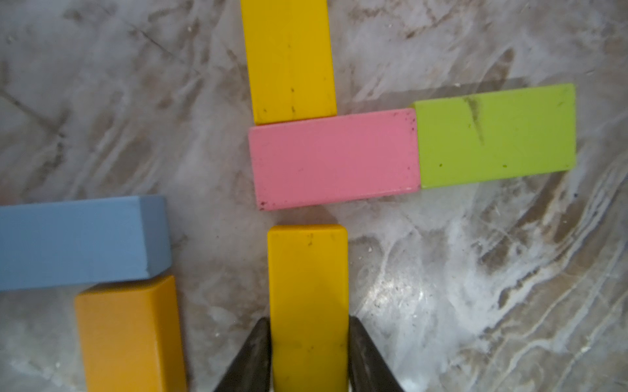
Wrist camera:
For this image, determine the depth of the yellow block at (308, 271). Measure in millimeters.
80 millimeters.

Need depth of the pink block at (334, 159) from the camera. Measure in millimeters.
78 millimeters.

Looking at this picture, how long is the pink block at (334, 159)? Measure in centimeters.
5.9 centimeters.

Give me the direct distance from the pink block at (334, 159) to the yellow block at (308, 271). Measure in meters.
0.039 meters.

